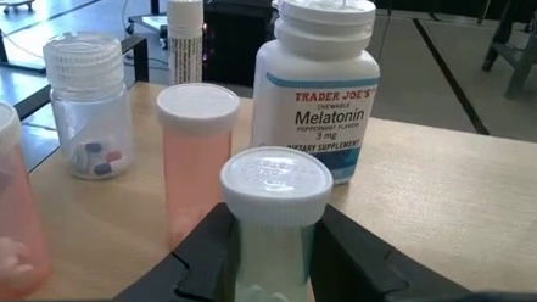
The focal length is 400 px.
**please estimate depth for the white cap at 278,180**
0.094 meters

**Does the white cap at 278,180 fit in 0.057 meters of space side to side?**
yes

